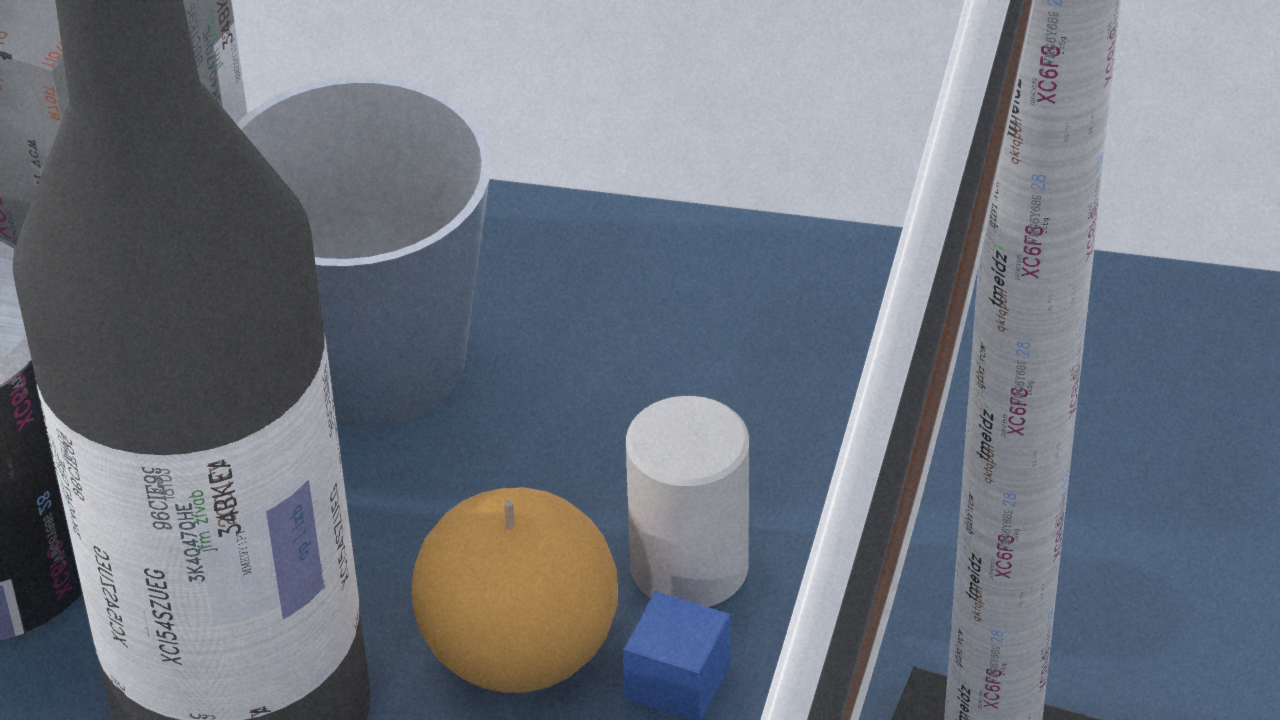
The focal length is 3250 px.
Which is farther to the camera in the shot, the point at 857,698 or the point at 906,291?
the point at 857,698

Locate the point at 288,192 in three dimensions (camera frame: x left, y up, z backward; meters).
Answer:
(0.089, 0.043, -0.826)

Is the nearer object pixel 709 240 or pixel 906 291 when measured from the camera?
pixel 906 291

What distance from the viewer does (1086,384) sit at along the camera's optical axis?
104.3cm

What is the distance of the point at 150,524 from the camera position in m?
0.845

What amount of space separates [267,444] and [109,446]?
0.132 feet

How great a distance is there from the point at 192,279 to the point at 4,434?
147 millimetres

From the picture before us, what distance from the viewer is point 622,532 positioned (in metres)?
1.003

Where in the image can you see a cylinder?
[688, 499]

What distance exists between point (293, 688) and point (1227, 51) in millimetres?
1721

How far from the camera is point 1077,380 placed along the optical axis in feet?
2.615

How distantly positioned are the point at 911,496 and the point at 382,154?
1.283 ft

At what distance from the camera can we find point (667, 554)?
96.3cm

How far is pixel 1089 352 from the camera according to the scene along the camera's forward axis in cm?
105.3

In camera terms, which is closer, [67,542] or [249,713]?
[249,713]

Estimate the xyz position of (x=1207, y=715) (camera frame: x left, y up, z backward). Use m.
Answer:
(-0.166, -0.104, -0.949)

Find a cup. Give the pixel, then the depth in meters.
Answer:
(378, 201), 1.052 meters

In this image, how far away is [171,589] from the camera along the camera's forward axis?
33.99 inches

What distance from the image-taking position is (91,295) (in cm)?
79.6
